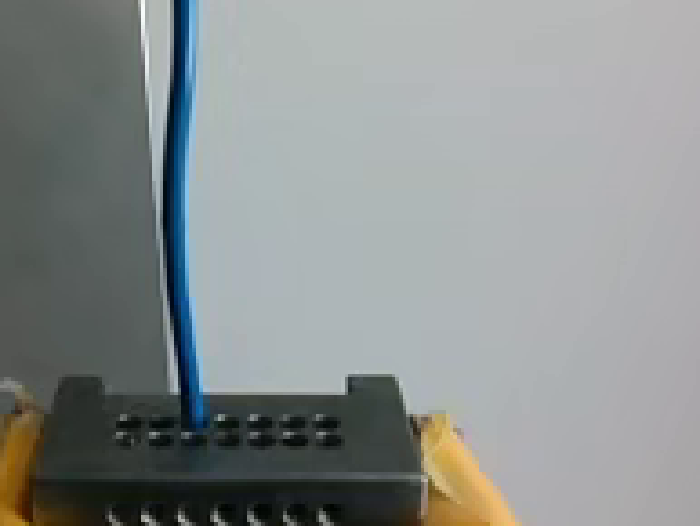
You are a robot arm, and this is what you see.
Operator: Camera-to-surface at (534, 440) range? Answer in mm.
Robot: 1245
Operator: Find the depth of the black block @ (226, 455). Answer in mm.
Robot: 114
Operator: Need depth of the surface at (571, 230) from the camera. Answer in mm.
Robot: 1129
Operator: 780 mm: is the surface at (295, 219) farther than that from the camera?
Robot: Yes
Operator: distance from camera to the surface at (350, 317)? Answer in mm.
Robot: 1063
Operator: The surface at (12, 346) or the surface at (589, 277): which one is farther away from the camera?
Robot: surface at (589, 277)
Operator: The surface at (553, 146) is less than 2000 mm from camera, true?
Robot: Yes
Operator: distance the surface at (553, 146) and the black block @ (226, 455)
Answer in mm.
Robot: 988
